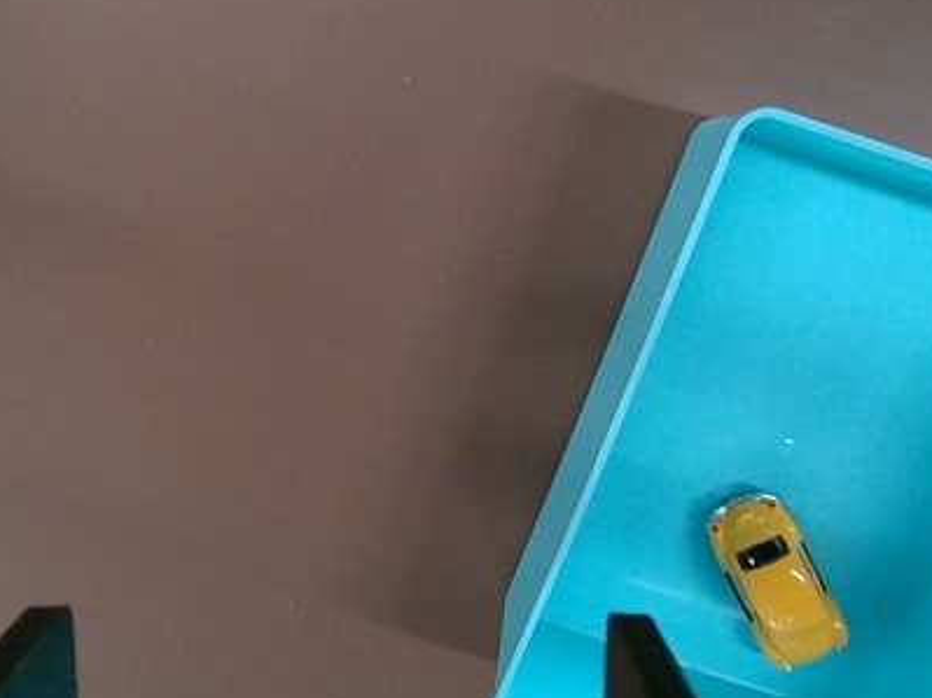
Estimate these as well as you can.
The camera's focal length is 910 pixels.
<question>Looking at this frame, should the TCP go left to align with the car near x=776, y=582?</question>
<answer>no</answer>
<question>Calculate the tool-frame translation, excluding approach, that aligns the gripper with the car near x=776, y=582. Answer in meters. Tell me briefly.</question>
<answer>The gripper should go 0.209 m right and 0.123 m down.</answer>
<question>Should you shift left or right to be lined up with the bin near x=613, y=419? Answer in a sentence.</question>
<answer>To grasp the bin near x=613, y=419, the jaws have to slide right.</answer>
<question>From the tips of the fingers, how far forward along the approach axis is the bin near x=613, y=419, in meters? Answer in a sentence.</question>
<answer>Counting only the direction the gripper points, the bin near x=613, y=419 is ahead of the jaw tips by 0.229 m.</answer>
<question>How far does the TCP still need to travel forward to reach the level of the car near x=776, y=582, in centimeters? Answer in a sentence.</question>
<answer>Along the tool axis, the car near x=776, y=582 sits beyond the tool tip by 29.9 cm.</answer>
